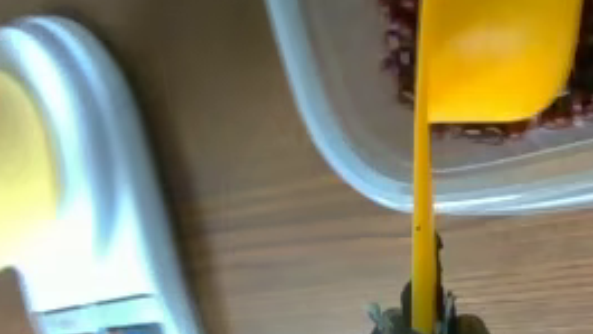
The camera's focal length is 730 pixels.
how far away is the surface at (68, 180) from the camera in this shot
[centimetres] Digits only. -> 39.5
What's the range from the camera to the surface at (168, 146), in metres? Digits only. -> 0.394
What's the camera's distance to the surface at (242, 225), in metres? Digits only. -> 0.360
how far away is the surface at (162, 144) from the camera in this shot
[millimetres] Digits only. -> 399
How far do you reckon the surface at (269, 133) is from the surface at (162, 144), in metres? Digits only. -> 0.088
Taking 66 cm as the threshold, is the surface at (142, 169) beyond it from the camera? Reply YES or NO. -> NO
